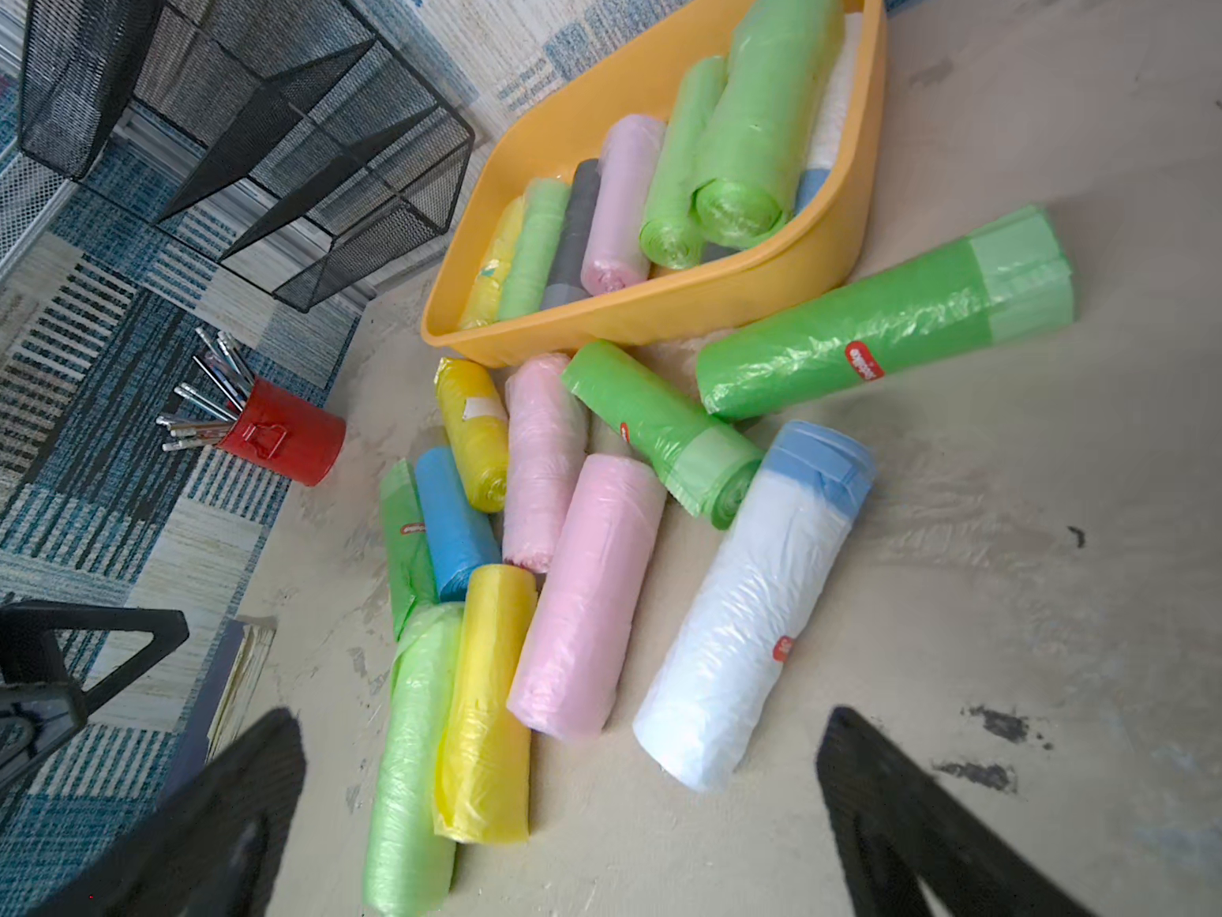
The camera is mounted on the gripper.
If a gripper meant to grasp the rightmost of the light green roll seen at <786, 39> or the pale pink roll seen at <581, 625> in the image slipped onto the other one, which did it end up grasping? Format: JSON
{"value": "the pale pink roll"}
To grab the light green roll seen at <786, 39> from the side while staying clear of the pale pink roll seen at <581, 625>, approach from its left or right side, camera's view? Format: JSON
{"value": "right"}
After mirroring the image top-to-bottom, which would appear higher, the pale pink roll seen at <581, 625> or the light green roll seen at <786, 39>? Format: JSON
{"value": "the pale pink roll"}
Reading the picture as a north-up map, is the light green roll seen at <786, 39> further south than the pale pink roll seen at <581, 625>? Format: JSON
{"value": "no"}
